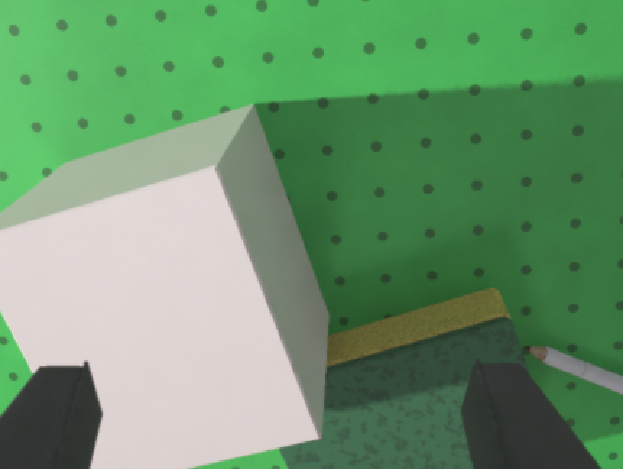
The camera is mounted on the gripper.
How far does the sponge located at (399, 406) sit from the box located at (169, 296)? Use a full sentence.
Measured point to point, the box located at (169, 296) and the sponge located at (399, 406) are 12.5 centimetres apart.

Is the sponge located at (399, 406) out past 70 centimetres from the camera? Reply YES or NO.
NO

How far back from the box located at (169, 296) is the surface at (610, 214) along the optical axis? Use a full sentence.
The depth of the surface at (610, 214) exceeds that of the box located at (169, 296) by 6.9 centimetres.

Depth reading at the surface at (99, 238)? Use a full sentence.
The surface at (99, 238) lies at roughly 21.4 centimetres from the camera.

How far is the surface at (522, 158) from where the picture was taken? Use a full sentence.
The camera is separated from the surface at (522, 158) by 28.2 centimetres.

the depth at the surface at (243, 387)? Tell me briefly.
The surface at (243, 387) sits 23.4 centimetres from the camera.

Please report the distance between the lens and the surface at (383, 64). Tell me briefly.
The depth of the surface at (383, 64) is 26.9 centimetres.

